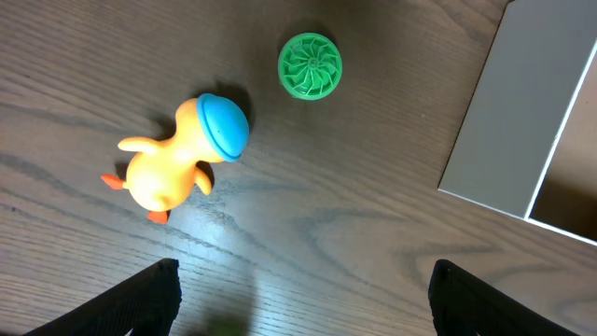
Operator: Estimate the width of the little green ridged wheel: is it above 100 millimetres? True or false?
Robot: False
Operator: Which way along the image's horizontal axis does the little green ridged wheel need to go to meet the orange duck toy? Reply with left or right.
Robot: Left
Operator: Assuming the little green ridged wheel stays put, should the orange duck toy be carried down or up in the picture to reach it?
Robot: Up
